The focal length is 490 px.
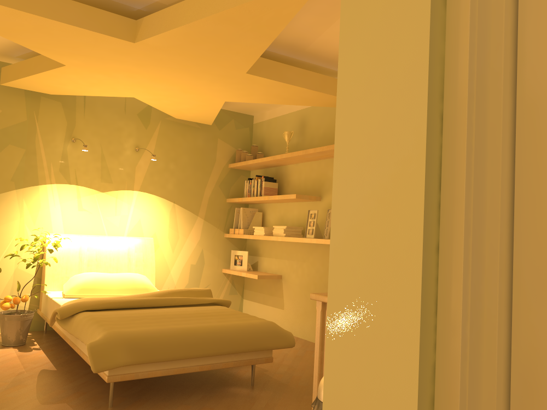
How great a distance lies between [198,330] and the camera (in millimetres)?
2811

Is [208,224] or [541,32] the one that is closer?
[541,32]

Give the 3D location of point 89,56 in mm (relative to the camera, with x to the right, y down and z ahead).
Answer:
(-1273, -1031, 3358)

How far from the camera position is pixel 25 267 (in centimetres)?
440

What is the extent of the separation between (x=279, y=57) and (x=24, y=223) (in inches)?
107

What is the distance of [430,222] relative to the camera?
119cm

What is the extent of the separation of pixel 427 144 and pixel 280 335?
84.8 inches

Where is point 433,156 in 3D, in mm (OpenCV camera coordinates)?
(397, -121, 1201)

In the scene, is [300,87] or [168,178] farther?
[168,178]

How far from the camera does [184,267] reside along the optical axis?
5260 mm

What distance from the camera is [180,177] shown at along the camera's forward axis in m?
5.25

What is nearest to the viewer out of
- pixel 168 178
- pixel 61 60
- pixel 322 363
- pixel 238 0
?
pixel 322 363

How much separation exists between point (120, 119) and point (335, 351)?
162 inches

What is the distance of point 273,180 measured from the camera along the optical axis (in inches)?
202

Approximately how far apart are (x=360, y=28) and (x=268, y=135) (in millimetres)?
4108

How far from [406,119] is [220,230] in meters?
4.41

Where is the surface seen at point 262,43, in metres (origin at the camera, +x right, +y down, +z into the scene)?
(-0.07, -0.99, 2.97)

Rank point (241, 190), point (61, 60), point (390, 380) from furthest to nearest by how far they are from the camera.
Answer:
point (241, 190) > point (61, 60) > point (390, 380)

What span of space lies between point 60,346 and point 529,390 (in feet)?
12.2

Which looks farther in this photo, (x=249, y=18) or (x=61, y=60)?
(x=61, y=60)

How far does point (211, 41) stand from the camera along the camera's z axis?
9.80ft

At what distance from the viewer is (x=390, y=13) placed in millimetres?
1322

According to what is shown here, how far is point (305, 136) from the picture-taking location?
194 inches
